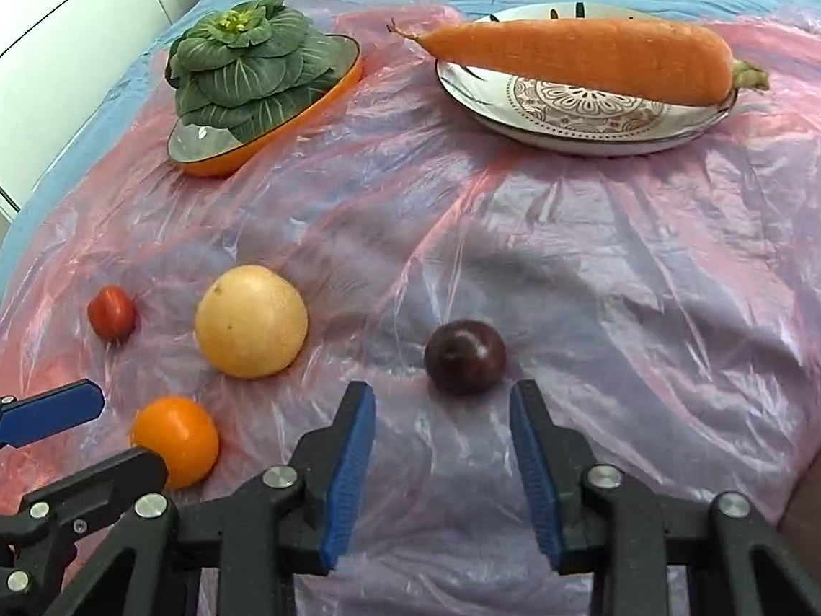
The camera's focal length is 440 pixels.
Q1. Dragging a cursor across the photo from the left edge to the right edge, which would it pass first, the orange at [177, 440] or the dark plum?
A1. The orange.

Q2. To get the dark plum sliding toward the orange at [177, 440], which side of it do I hit, right or left, camera view?
A2. Right.

